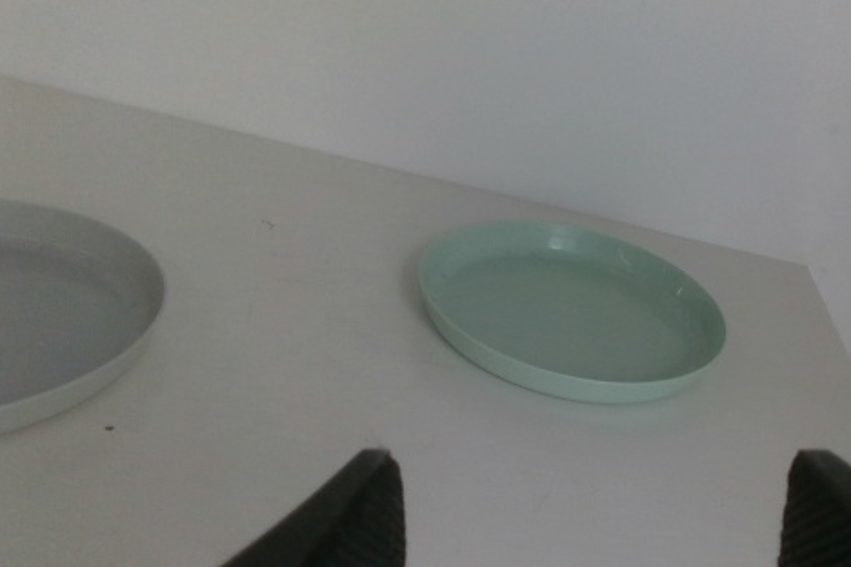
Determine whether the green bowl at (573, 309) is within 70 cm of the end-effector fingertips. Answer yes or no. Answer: yes
